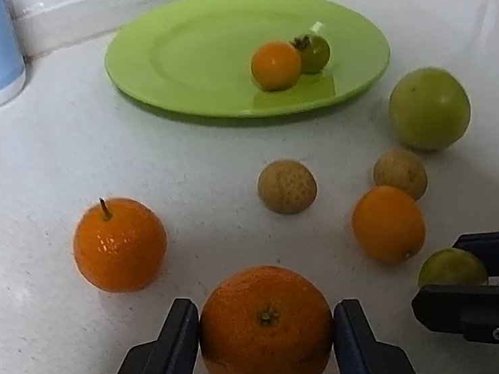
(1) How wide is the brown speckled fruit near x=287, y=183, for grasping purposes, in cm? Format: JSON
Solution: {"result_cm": 2.8}
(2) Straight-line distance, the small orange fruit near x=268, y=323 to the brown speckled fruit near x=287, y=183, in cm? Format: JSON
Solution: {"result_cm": 9.4}
